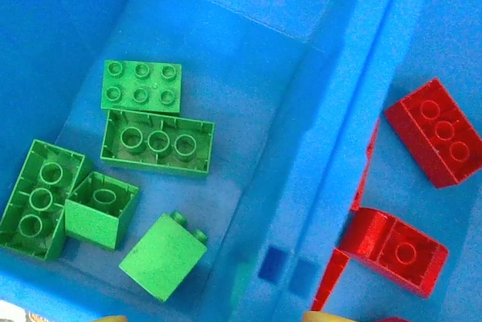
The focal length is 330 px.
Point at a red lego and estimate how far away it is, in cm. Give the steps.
Pixel: (435, 132)
Edges: (409, 94), (467, 177)
Size in the image = sqrt((467 - 409)^2 + (177 - 94)^2) = 101 px
True size: about 6.4 cm
Depth = focal length * true size / size in the image = 330 * 6.4 / 101 = 20.9 cm
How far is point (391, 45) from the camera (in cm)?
11.7
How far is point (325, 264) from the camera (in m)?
0.11
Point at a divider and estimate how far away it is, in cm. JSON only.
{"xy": [338, 170], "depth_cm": 11.0}
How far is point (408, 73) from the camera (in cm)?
23.0
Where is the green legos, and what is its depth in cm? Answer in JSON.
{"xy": [158, 143], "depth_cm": 20.4}
